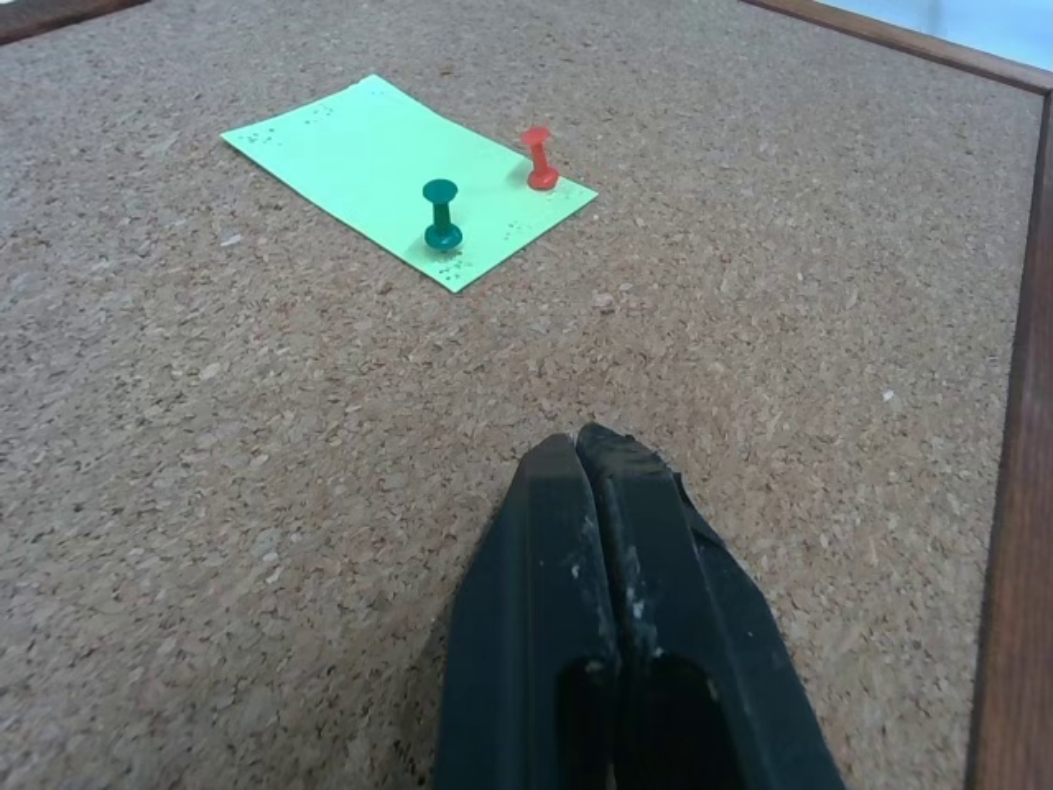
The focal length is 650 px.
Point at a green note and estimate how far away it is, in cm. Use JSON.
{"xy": [359, 152], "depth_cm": 15.9}
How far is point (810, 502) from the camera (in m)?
0.107
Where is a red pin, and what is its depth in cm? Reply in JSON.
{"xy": [543, 176], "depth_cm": 15.6}
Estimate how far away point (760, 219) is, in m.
0.159
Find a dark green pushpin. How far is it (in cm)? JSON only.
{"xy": [445, 234], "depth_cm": 13.4}
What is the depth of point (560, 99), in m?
0.187
